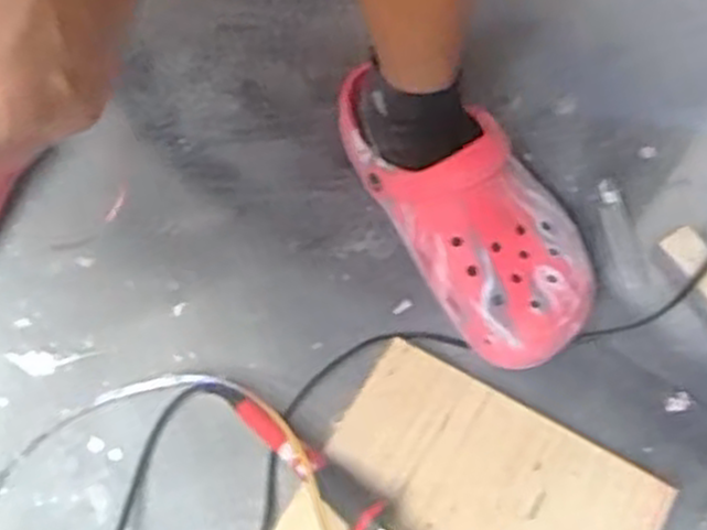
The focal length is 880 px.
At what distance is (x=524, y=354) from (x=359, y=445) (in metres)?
0.12

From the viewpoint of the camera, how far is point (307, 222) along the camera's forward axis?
0.68 metres

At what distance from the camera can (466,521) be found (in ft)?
1.82

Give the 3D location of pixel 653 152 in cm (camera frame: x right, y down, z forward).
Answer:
(23.7, -8.9, 69.8)

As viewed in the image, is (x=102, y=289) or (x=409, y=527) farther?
(x=102, y=289)

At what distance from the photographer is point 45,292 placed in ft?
2.12

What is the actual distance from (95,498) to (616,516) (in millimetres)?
336

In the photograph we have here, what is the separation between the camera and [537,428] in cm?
57.9

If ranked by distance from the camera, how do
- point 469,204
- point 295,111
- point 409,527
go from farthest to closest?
point 295,111 → point 469,204 → point 409,527

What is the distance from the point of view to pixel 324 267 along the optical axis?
2.156ft

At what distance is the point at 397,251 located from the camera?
655 mm

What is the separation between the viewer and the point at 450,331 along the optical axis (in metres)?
0.62

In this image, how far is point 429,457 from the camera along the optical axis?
57.5cm

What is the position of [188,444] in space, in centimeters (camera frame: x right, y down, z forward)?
(-11.2, 12.2, 59.3)

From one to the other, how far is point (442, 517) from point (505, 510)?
0.04 m

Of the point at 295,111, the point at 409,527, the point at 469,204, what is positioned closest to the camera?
the point at 409,527

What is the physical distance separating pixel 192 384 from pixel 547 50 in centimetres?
41.4

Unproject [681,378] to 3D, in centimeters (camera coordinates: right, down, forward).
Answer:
(22.9, 8.0, 61.8)

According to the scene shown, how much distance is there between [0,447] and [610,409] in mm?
416

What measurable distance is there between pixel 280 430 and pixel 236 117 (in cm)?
28.6

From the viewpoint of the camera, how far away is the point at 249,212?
67.9 centimetres

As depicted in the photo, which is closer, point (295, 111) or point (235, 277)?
point (235, 277)
